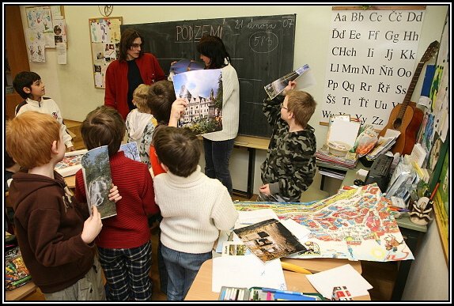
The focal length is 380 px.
Say the depth of the teacher holding photograph at (230, 111). Measure in cm. Format: JSON -> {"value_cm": 341}
What's the distance to the large photograph of castle at (201, 100) from the camera position in cm? Format: JSON -> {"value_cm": 217}
The acoustic guitar at (408, 111) further away than the point at (320, 232)? Format: JSON -> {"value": true}
Verify: the point at (85, 12) has smaller depth from the camera than the point at (262, 52). Format: JSON -> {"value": false}
How far away from the viewer does the point at (344, 215) sit in cm? Format: JSON -> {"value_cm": 199}
How much distance lies between the large photograph of castle at (201, 100) and the acoustic guitar at (408, 111), point to point in cm? Format: JSON -> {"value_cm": 165}
What is the direct line distance between the point at (85, 12) and the teacher holding photograph at (230, 111) in cm? Format: JSON -> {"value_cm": 239}
